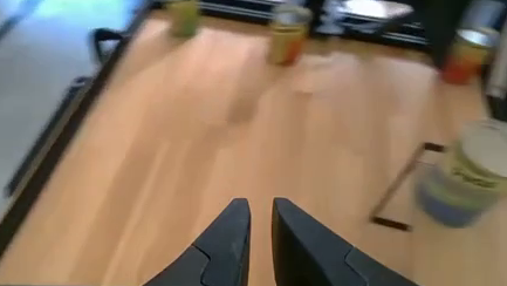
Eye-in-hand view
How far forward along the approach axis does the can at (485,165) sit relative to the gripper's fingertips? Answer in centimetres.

20.9 cm.

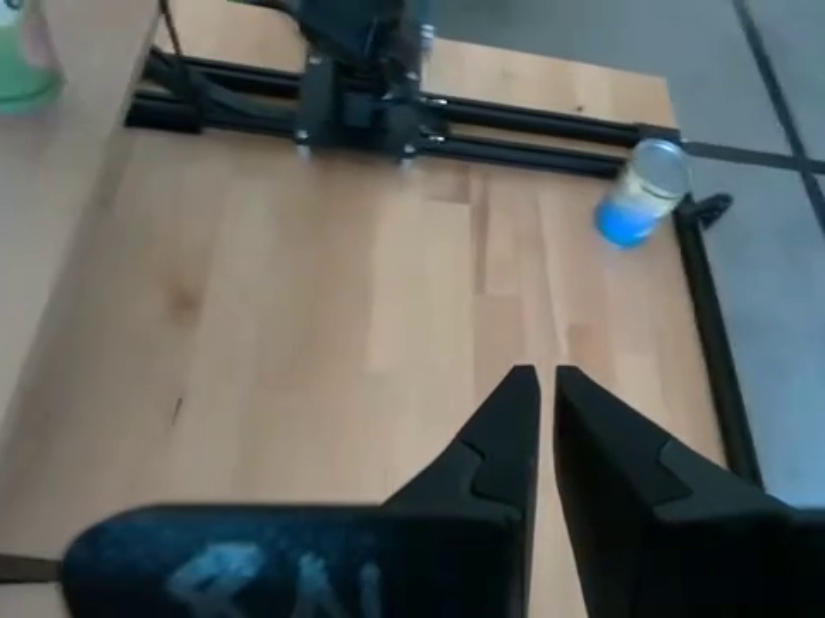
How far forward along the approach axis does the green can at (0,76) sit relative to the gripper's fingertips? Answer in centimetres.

24.4 cm.

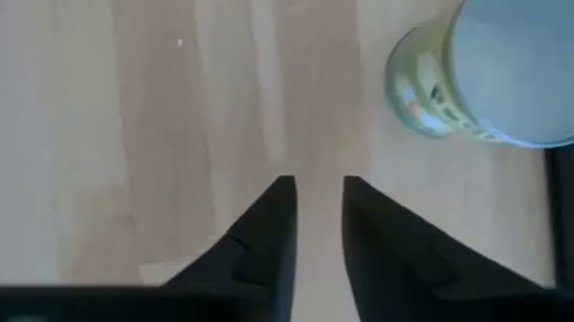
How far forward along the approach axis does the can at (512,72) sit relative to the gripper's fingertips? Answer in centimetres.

6.0 cm.

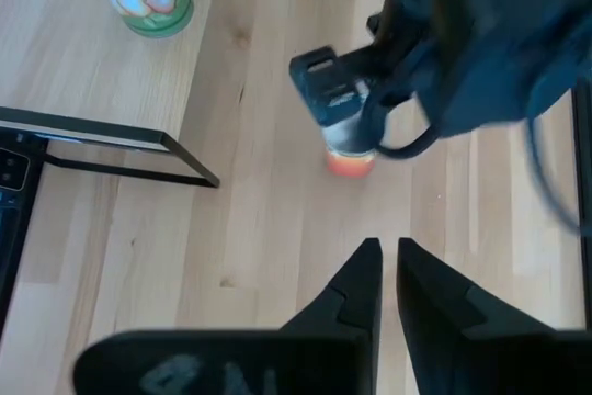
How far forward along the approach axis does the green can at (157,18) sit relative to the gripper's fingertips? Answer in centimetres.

25.2 cm.

